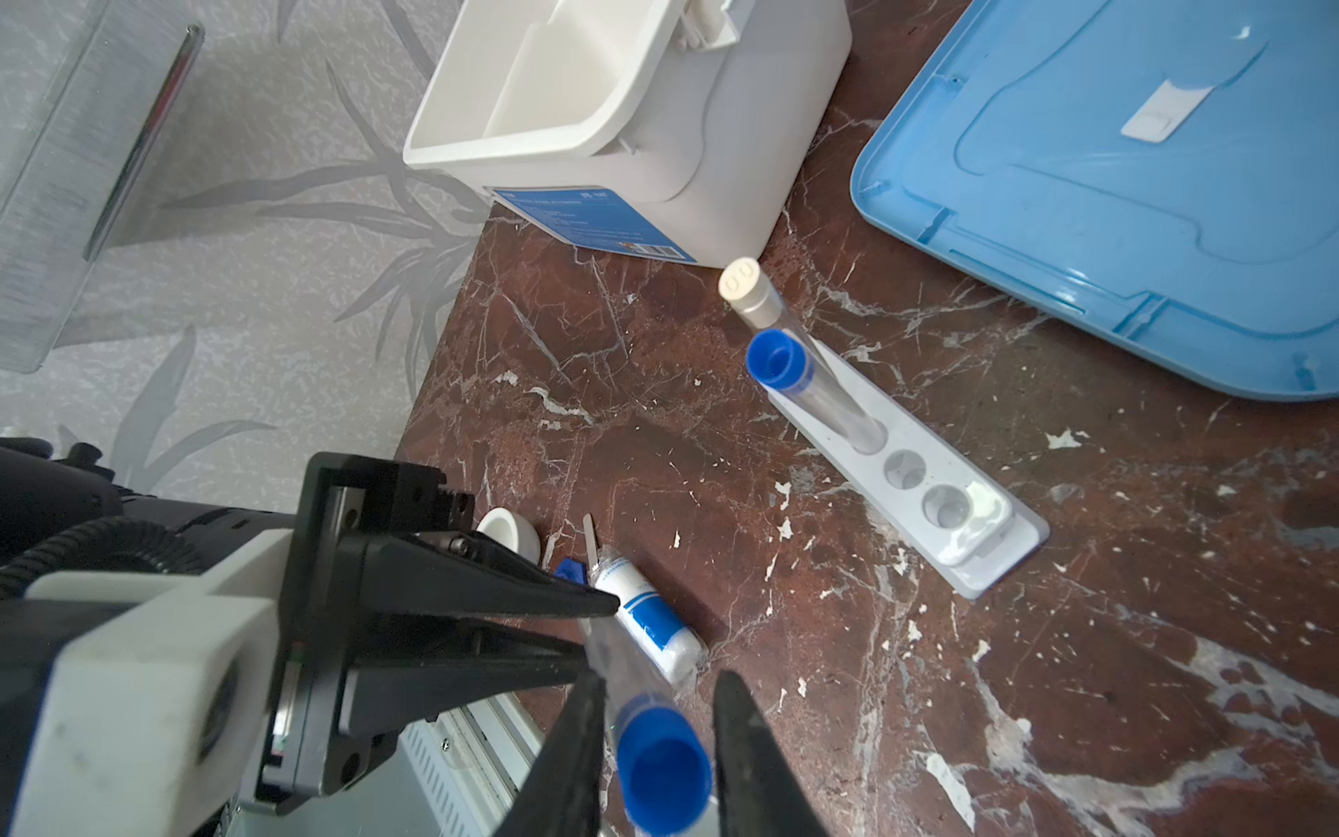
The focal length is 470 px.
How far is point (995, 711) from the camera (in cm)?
21.2
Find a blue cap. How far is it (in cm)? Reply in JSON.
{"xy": [778, 361], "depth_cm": 14.3}
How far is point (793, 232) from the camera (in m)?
0.349
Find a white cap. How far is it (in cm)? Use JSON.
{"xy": [746, 289], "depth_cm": 15.4}
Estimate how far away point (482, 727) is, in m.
0.420
